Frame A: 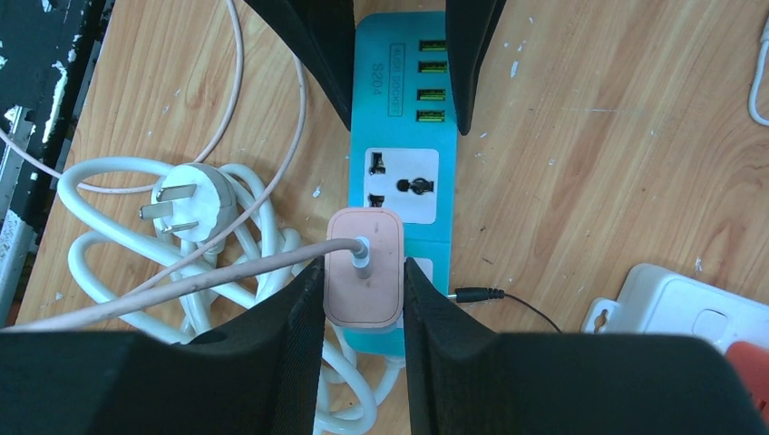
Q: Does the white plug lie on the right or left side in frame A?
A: left
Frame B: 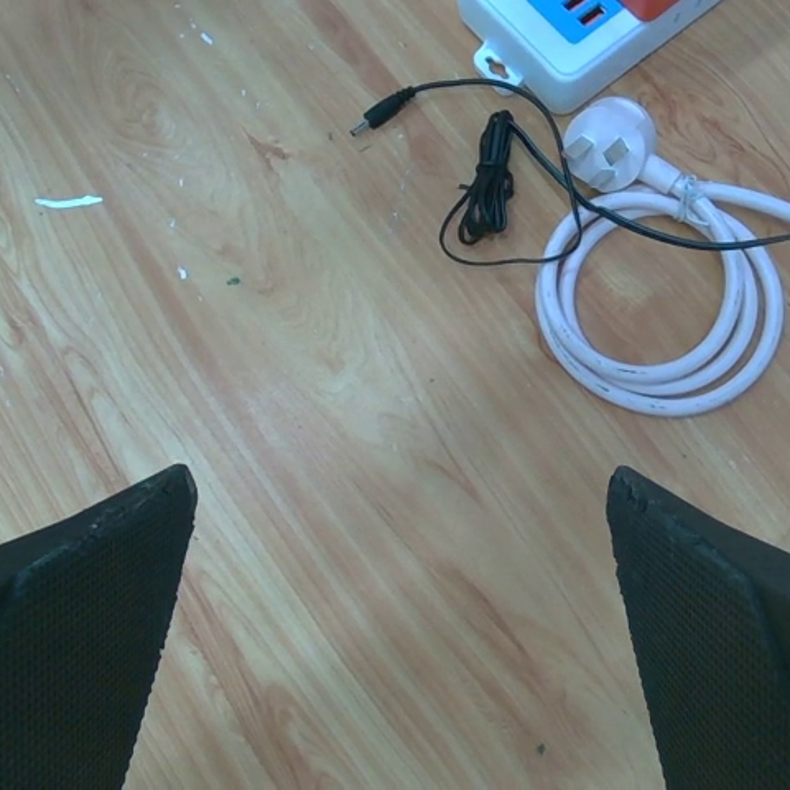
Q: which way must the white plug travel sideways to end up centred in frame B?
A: left
